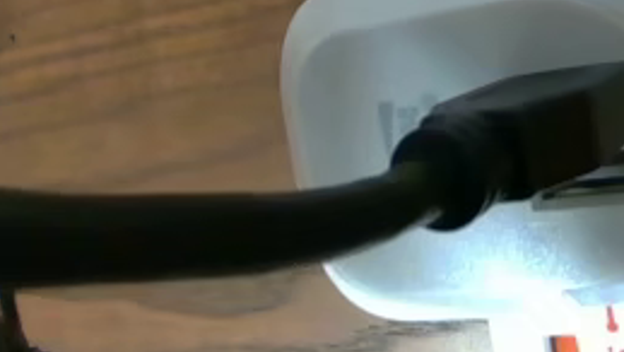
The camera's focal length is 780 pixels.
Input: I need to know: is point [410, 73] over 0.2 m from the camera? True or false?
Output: false
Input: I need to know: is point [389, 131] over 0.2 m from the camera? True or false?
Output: false
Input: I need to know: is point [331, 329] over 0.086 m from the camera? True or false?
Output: true
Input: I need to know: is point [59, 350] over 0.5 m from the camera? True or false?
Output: false
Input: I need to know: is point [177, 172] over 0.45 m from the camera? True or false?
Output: false
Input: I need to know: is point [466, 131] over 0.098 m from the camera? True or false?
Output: false
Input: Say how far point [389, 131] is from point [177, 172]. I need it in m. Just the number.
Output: 0.106
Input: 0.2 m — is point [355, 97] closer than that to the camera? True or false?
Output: true
